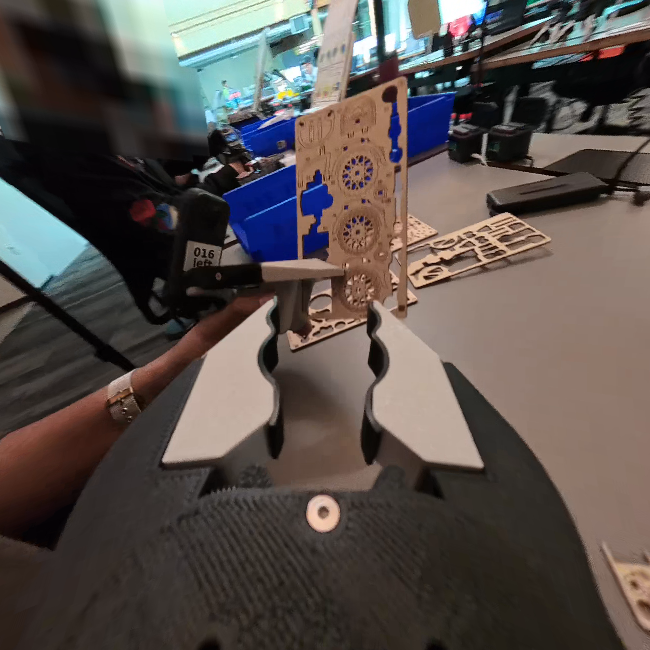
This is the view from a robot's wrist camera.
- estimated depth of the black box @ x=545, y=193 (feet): 1.3
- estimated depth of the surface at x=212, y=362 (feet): 0.3
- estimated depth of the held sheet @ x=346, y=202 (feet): 0.7
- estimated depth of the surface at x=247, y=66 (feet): 15.3
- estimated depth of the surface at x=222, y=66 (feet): 15.1
